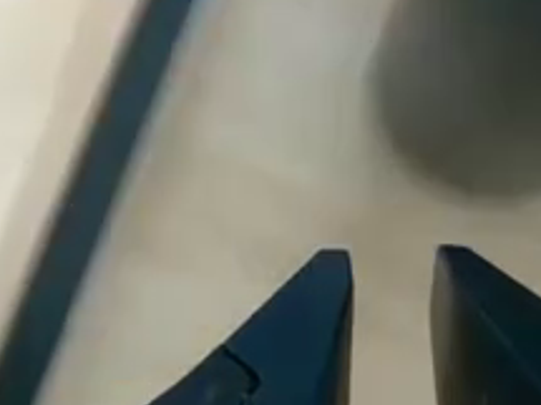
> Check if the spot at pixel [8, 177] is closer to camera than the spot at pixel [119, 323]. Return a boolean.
false
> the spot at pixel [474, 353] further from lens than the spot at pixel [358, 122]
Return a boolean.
false
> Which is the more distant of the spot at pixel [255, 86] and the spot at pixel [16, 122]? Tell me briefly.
The spot at pixel [16, 122] is the farther one.
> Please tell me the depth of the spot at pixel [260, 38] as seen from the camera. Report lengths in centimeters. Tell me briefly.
Roughly 21.3 centimeters from the viewpoint.
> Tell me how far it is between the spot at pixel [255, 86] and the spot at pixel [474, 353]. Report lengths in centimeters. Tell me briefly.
My estimate is 14.0 centimeters.
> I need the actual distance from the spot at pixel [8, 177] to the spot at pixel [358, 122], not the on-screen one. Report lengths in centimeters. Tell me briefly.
I'd say 18.8 centimeters.
